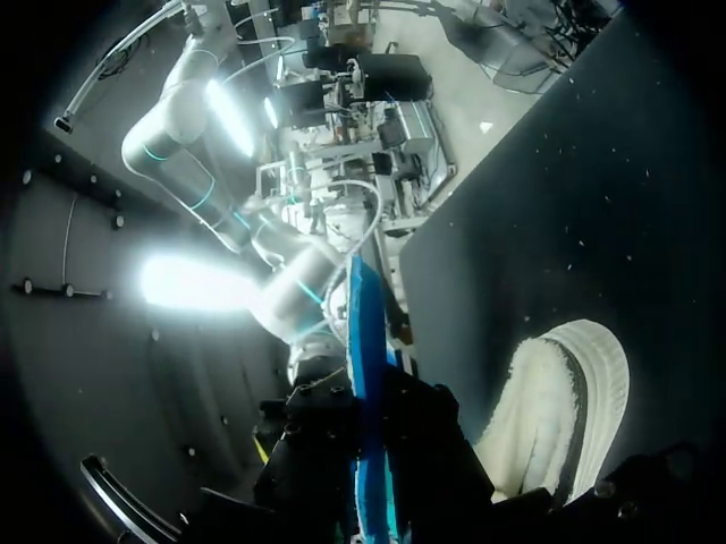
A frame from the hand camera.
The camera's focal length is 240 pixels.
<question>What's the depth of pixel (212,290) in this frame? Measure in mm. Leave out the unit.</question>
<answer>2687</answer>
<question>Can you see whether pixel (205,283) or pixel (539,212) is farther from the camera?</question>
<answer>pixel (205,283)</answer>
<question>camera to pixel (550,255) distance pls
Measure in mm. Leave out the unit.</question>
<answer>131</answer>
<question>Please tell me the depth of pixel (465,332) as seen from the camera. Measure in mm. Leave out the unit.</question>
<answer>296</answer>
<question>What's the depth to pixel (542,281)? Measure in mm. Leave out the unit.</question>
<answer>143</answer>
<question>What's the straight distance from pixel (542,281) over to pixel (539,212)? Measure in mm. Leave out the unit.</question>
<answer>50</answer>
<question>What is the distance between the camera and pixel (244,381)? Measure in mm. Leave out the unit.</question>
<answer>3534</answer>
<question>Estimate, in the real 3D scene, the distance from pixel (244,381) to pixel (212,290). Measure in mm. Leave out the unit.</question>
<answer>1856</answer>
